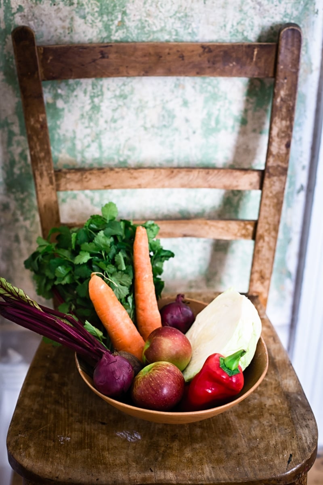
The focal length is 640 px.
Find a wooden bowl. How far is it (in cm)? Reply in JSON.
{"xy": [194, 416], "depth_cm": 85.3}
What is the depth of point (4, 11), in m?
1.113
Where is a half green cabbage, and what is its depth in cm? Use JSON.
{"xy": [223, 331], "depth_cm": 94.2}
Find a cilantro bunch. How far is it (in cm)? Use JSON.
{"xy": [94, 257], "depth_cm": 103.4}
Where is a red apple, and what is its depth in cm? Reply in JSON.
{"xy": [158, 386], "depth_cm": 86.5}
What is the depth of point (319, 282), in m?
1.302
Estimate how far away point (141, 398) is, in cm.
87.0
